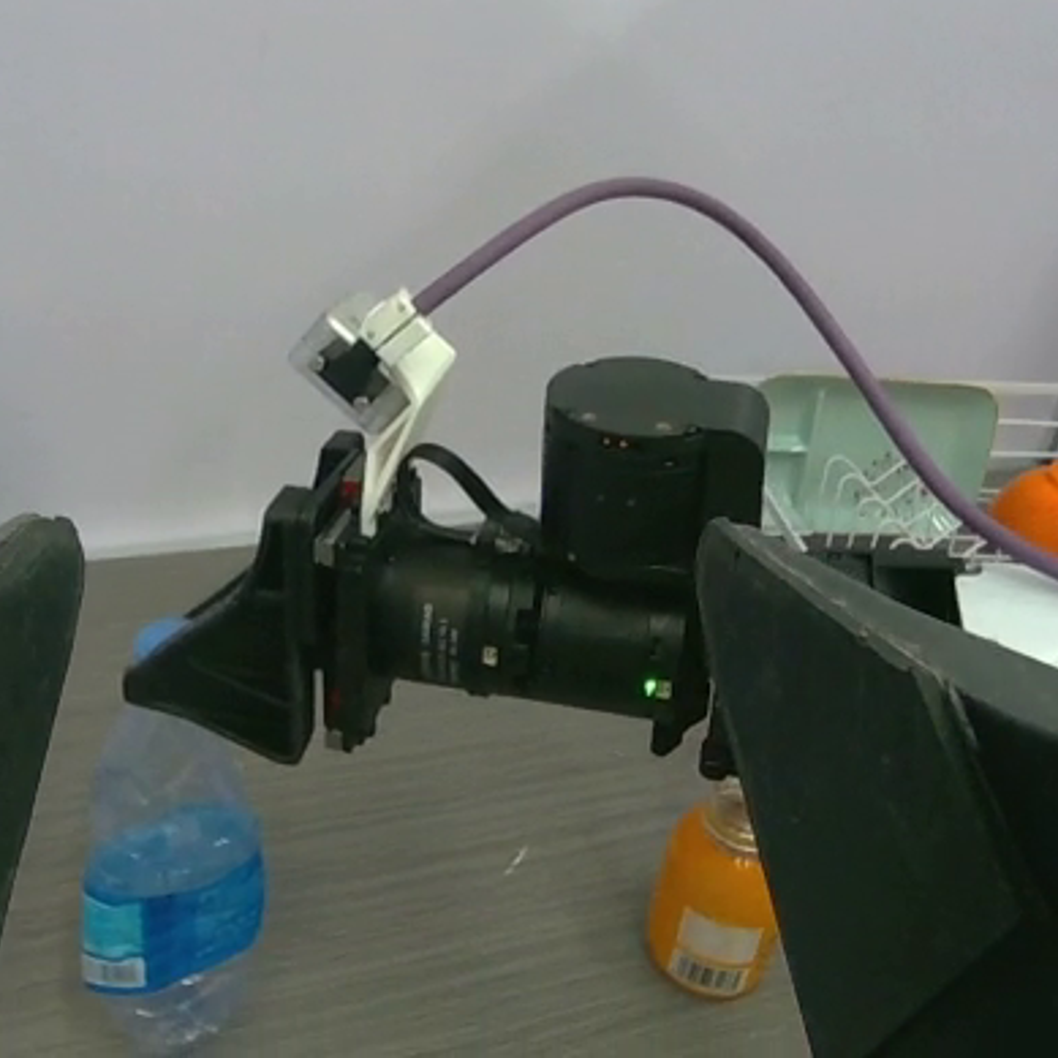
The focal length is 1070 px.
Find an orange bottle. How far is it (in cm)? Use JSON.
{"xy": [716, 893], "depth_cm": 50.7}
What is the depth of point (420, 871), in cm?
59.6
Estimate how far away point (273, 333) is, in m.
0.812
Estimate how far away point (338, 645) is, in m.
0.357
